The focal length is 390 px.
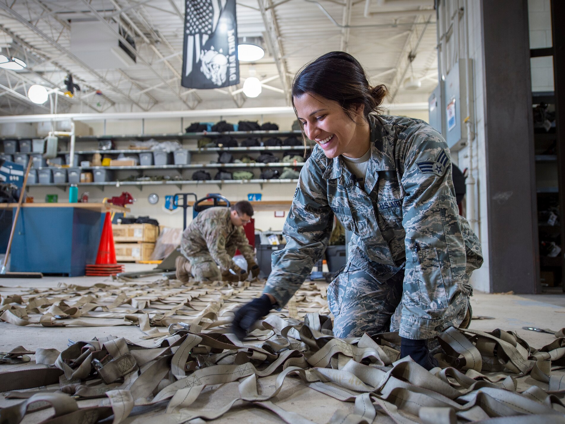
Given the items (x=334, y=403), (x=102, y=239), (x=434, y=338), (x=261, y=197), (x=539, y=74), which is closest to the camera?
(x=334, y=403)

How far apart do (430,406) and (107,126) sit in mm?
13287

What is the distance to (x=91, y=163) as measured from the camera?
11391 mm

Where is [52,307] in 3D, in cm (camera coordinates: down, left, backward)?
(54, 129, -218)

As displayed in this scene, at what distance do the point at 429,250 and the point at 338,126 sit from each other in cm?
47

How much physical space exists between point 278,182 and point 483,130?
25.5 feet

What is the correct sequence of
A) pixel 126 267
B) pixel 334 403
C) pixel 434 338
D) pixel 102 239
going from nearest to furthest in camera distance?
pixel 334 403, pixel 434 338, pixel 102 239, pixel 126 267

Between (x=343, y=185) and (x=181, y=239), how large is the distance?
11.5 feet

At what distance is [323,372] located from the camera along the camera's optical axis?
44.5 inches

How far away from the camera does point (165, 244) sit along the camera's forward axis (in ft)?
32.7

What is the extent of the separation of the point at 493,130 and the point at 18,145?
12934 mm

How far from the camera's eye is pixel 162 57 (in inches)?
385

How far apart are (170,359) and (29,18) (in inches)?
381

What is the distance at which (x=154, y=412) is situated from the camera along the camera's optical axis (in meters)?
0.91

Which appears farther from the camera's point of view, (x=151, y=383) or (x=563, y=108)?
(x=563, y=108)

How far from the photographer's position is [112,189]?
11741 mm

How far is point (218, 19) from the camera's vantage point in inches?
197

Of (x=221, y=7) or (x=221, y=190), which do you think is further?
(x=221, y=190)

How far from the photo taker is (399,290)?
5.50 ft

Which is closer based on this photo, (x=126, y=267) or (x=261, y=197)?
(x=126, y=267)

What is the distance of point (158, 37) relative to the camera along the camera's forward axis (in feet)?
29.7

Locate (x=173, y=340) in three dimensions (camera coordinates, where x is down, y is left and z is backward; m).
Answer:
(0.42, 0.35, -1.27)

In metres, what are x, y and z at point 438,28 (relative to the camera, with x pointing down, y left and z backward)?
(-2.42, -2.05, -5.19)
